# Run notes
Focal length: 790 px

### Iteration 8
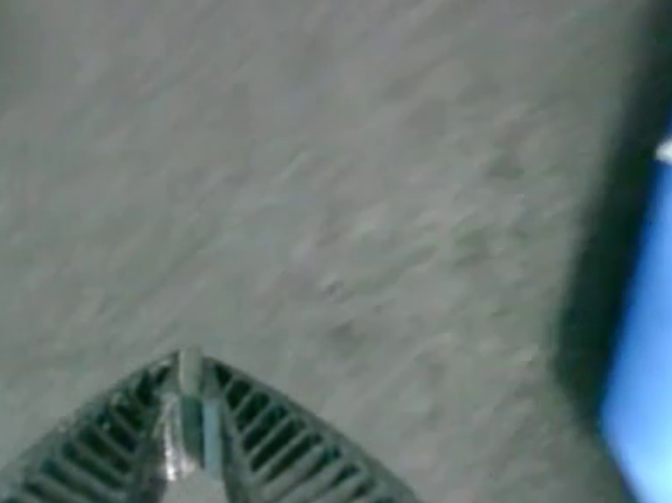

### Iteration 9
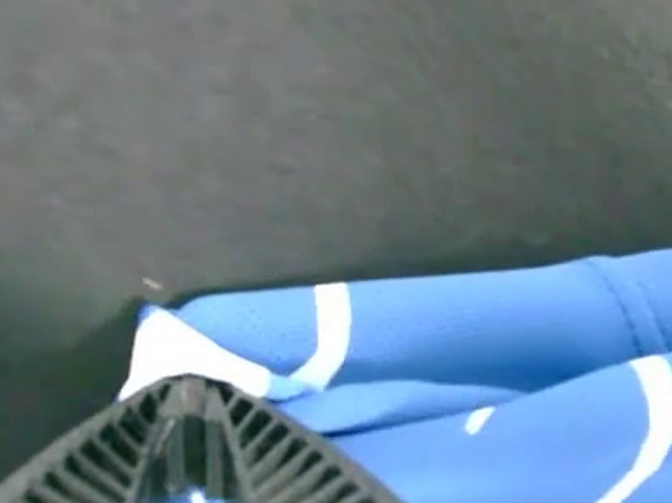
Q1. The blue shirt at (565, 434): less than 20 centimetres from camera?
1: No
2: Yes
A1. 2: Yes

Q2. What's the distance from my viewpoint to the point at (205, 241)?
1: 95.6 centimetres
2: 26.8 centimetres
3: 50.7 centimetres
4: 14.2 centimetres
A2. 4: 14.2 centimetres

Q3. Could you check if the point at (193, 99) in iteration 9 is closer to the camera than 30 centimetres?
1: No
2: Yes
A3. 2: Yes

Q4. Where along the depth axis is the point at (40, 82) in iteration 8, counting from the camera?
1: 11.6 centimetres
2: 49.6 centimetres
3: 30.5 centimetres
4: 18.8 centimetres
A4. 4: 18.8 centimetres

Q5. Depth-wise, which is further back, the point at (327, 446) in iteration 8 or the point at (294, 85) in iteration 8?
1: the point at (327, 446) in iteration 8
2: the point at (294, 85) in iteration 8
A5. 2: the point at (294, 85) in iteration 8

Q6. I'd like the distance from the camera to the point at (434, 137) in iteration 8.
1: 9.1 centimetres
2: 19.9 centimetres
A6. 2: 19.9 centimetres

